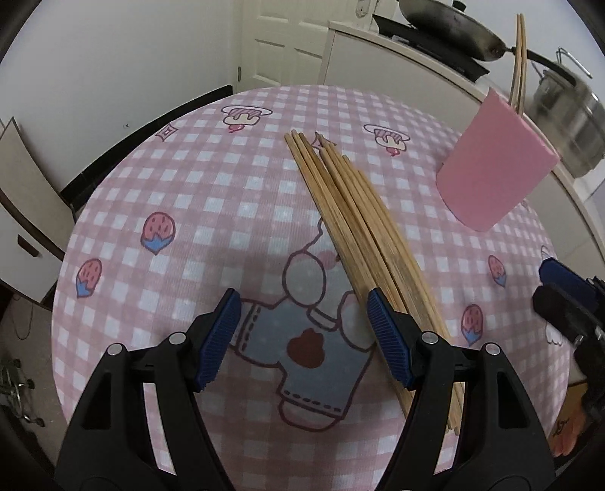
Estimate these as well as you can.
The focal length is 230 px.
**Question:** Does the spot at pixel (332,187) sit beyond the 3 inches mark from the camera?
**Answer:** Yep.

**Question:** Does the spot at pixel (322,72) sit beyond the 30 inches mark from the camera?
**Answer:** Nope.

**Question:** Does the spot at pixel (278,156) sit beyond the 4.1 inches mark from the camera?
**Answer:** Yep.

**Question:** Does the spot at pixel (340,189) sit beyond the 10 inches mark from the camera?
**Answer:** Nope.

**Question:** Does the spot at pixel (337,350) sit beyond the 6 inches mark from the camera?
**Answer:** Nope.

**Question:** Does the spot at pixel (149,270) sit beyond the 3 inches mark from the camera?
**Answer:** Yep.

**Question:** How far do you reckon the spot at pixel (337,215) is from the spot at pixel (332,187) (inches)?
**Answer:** 1.0

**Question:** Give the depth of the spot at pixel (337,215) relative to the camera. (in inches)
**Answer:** 6.1

